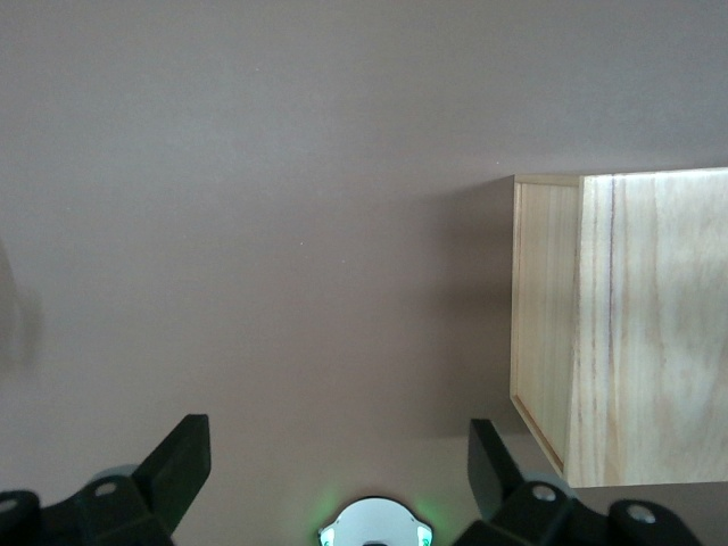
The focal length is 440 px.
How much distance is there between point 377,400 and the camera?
2.290 ft

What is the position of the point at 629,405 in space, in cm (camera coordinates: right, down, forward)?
(27.9, 13.6, 46.5)

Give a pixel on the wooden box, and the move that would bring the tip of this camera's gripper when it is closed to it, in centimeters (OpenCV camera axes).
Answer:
(638, 331), offset (28.7, -0.7, 28.2)

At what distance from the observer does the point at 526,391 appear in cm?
62.8

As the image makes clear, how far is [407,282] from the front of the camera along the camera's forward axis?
654 mm

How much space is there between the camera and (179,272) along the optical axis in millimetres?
654

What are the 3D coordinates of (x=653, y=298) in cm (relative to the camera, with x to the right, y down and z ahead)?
(28.7, 2.1, 43.8)

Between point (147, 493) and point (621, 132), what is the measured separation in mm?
689

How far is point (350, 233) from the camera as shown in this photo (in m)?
0.64

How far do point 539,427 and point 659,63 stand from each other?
51.1 centimetres

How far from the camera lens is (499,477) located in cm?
11.6

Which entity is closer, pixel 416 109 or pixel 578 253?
pixel 578 253

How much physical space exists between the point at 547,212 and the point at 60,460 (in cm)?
84.2

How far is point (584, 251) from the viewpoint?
429mm

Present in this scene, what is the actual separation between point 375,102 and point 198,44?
24.9 cm

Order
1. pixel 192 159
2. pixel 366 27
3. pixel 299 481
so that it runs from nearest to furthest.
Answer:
1. pixel 366 27
2. pixel 192 159
3. pixel 299 481

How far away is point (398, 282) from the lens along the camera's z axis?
2.148ft

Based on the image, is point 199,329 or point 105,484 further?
point 199,329
